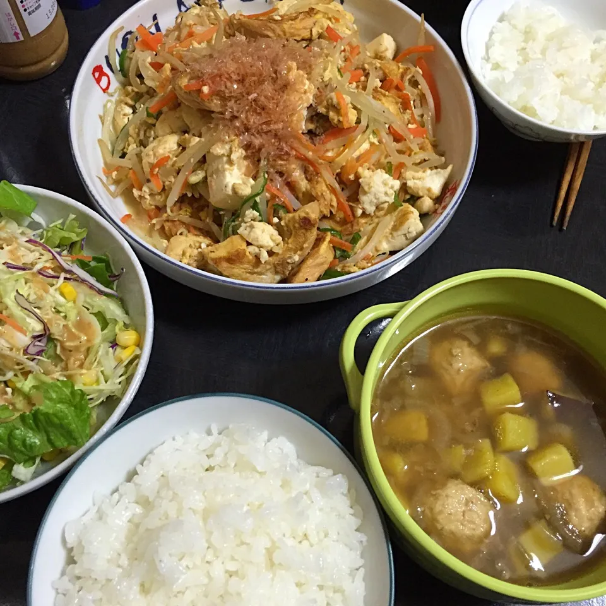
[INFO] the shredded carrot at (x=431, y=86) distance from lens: 52.2 cm
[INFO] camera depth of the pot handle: 39.6 cm
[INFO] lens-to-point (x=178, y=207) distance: 49.8 cm
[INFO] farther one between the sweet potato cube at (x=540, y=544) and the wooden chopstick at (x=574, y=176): The wooden chopstick
